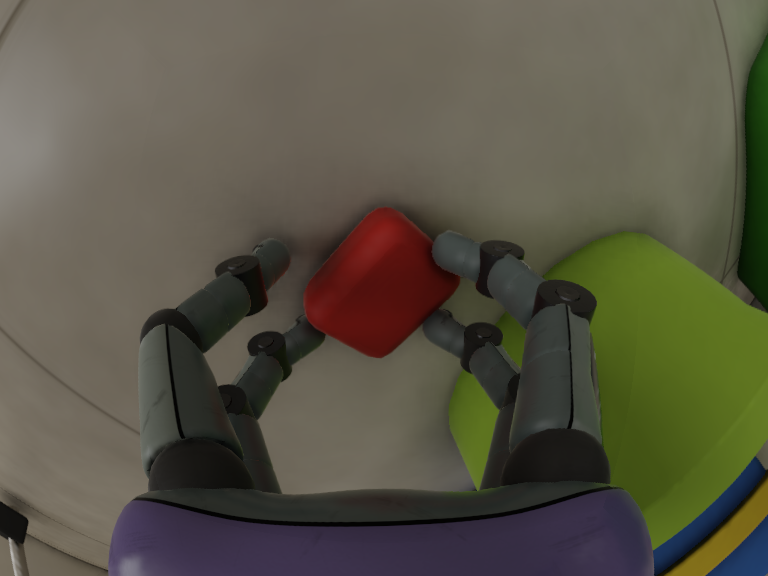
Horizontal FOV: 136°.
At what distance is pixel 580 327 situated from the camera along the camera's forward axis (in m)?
0.068

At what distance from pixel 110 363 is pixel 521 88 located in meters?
0.271

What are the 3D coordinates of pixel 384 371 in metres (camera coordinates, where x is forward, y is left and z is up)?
(0.195, 0.000, -0.051)

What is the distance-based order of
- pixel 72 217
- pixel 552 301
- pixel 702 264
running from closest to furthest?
1. pixel 552 301
2. pixel 72 217
3. pixel 702 264

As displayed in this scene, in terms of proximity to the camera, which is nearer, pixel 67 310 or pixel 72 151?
pixel 72 151

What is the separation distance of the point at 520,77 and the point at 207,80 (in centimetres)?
13.4

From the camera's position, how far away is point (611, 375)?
122 mm

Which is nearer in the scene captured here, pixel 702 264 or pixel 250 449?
pixel 250 449

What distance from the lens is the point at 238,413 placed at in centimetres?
9.1

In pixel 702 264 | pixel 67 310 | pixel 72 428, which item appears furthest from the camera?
pixel 702 264

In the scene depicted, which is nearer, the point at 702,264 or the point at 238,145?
the point at 238,145

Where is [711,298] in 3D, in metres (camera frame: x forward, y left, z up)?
(0.113, -0.180, -0.006)

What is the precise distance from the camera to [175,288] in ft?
0.442

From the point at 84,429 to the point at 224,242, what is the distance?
0.749 ft

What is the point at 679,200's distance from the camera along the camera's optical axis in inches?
7.23

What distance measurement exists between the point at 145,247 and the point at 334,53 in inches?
4.61

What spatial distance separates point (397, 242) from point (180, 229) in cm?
9.5

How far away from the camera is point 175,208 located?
0.116 m

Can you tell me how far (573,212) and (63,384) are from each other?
0.360 meters

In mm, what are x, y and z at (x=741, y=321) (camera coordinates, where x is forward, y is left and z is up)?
(92, -184, -17)

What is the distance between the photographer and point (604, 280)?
0.155m

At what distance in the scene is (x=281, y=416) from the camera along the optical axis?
0.198 m

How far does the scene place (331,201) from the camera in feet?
0.437
